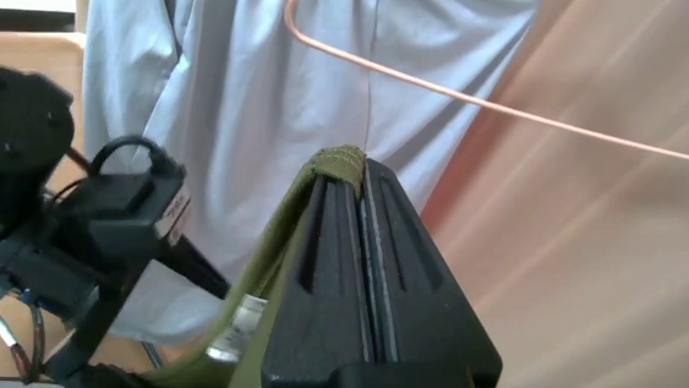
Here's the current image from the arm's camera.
Operator: Need depth of point (674, 256) from the camera. (in inches) Roughly is fine.
Robot: It's 19 inches away.
Operator: How far off is point (635, 168) from whoever took this picture in inches? Roughly is fine.
Robot: The camera is 19 inches from point (635, 168).
Operator: What is the distance between the camera and point (663, 16) in inches? Roughly is fine.
Robot: It's roughly 16 inches from the lens.
Operator: Find the depth of point (605, 108). (in inches) Roughly is fine.
Robot: Roughly 18 inches from the viewpoint.
Operator: Which is more close to camera, point (623, 104) or point (594, 371)?
Robot: Point (623, 104), by the look of it.
Operator: From this vantage point, how far off is point (682, 364) in inches? Roughly is fine.
Robot: About 20 inches.
Operator: Report the point-to-point distance between point (635, 168) and point (623, 104). (in inches) Roughly is fine.
Robot: Approximately 3 inches.
